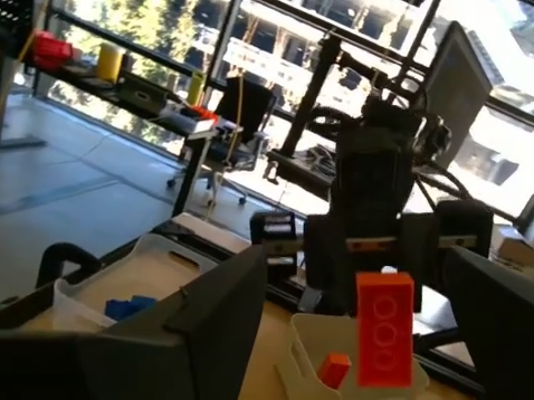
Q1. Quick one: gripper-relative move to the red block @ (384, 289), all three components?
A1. 0.9in to the right, then 2.1in down, then 2.6in forward

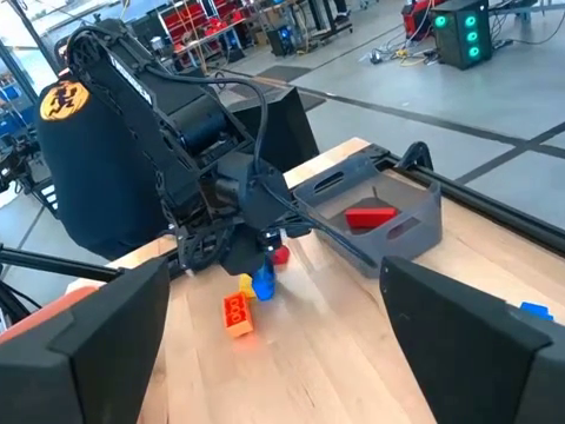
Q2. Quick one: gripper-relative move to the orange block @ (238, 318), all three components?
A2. 0.8in to the left, then 10.2in down, then 12.9in forward

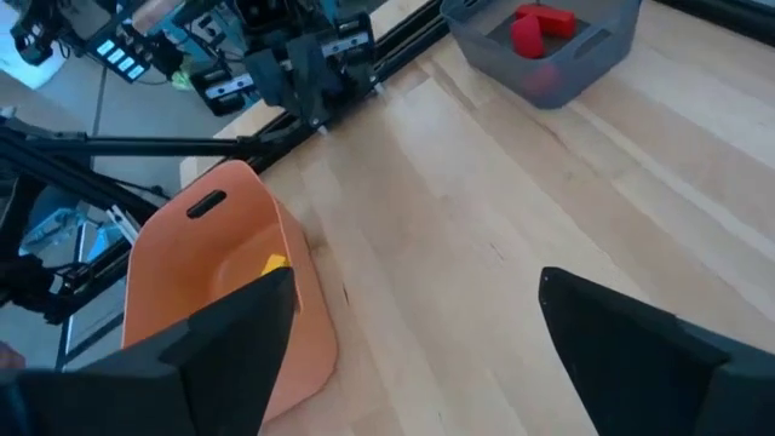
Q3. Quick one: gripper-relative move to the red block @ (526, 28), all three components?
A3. 6.1in to the right, then 4.0in up, then 16.1in forward

